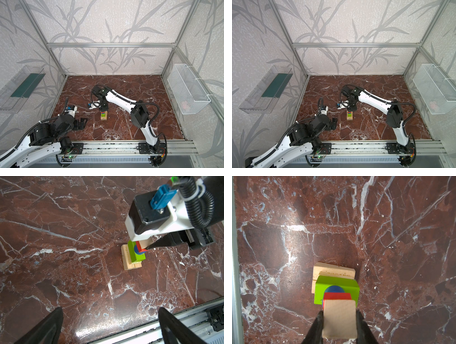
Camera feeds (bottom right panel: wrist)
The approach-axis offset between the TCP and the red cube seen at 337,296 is 1.2cm.
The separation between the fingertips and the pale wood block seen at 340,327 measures 1.4cm.
